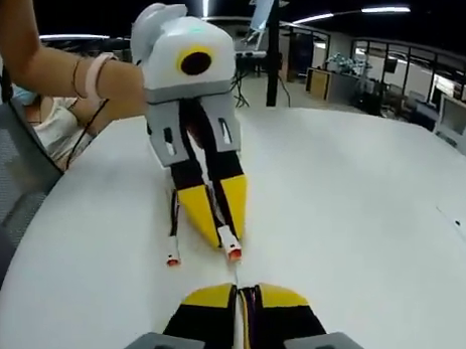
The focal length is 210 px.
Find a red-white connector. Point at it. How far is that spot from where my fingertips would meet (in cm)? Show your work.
Where the fingertips would meet: pixel (258, 278), depth ≈ 12.8 cm
Red-white connector: pixel (231, 248), depth ≈ 15.5 cm
Forward = object depth − fingertip depth = 15.5 − 12.8 = 2.7 cm
Right of the fingertips ≈ -1.8 cm
Down from the fingertips ≈ -1.2 cm
Straight-line distance = √(forward² + right² + down²) = √(2.7² + (-1.8)² + (-1.2)²) = 3.5 cm
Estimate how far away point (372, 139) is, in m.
0.42
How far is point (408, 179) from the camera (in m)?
0.28
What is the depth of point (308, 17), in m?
4.20
